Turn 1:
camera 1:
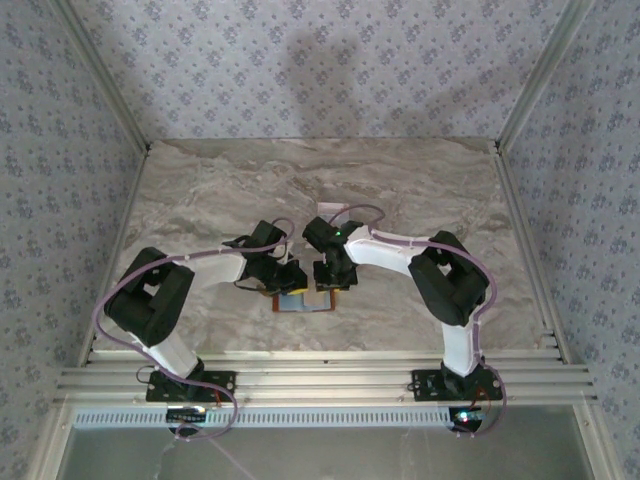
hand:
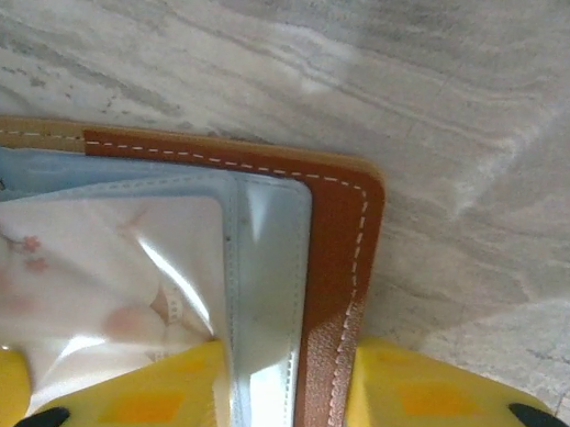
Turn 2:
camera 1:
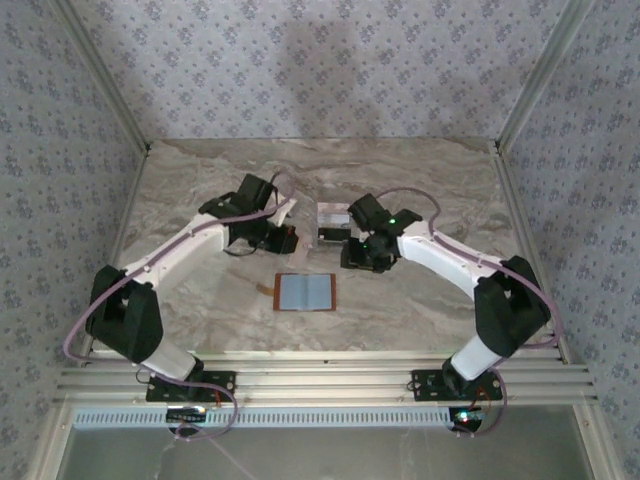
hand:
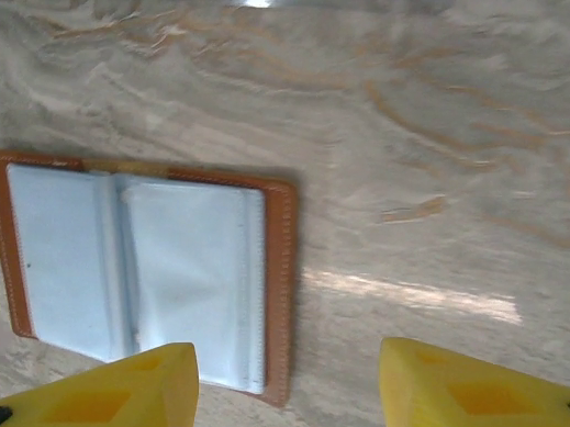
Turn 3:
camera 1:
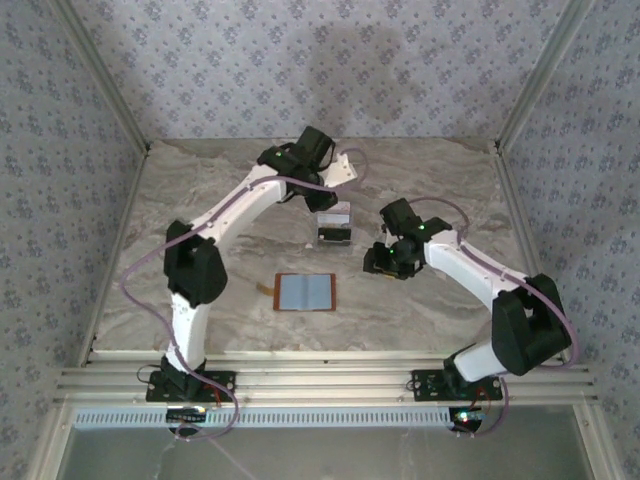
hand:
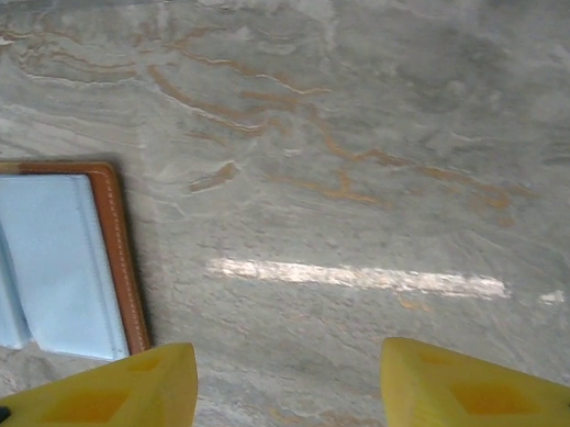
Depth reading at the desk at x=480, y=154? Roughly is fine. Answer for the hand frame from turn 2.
Approx. 6 inches.
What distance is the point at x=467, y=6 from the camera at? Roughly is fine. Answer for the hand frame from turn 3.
Approx. 5 inches.
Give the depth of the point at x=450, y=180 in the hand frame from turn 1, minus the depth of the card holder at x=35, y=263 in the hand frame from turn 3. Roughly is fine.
-5 inches.
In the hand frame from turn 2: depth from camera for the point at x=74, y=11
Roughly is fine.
Approx. 7 inches.
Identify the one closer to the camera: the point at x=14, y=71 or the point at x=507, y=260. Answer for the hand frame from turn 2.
The point at x=507, y=260.
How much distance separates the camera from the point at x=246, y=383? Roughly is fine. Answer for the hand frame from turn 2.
Approx. 8 inches.
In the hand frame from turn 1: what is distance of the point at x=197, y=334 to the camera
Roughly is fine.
Approx. 4 inches.
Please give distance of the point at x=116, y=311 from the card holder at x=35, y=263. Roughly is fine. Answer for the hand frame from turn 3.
Approx. 2 inches.
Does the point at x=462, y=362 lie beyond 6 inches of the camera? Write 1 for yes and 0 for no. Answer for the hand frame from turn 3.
0
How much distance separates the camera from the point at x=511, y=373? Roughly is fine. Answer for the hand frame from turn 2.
Approx. 3 inches.
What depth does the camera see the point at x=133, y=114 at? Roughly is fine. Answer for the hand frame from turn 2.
Approx. 7 inches.
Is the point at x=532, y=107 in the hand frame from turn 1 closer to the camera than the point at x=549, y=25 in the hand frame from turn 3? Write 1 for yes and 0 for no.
1
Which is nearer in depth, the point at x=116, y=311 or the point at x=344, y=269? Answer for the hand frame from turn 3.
The point at x=344, y=269.
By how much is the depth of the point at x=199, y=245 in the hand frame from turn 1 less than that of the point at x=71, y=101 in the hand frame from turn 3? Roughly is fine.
4 inches.
